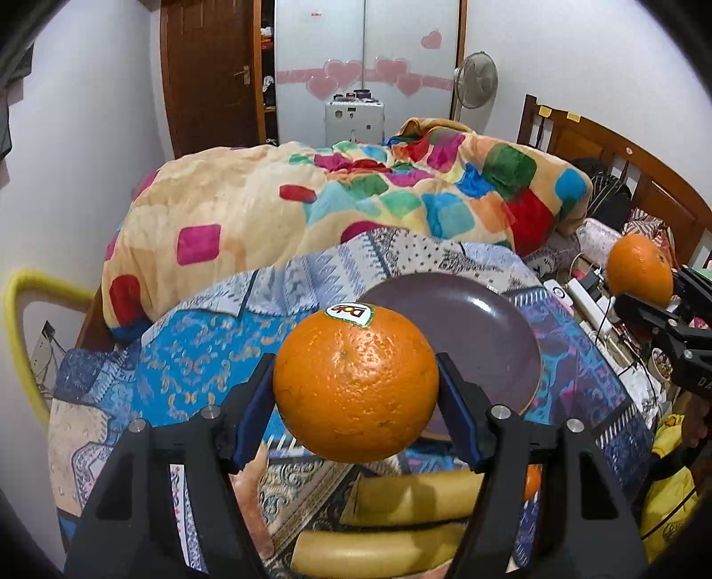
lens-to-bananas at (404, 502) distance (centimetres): 13
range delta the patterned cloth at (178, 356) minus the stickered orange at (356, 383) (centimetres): 16
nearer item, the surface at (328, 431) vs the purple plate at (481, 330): surface at (328, 431)
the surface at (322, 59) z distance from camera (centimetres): 138
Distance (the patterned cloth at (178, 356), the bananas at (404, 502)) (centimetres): 25
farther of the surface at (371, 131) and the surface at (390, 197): surface at (371, 131)
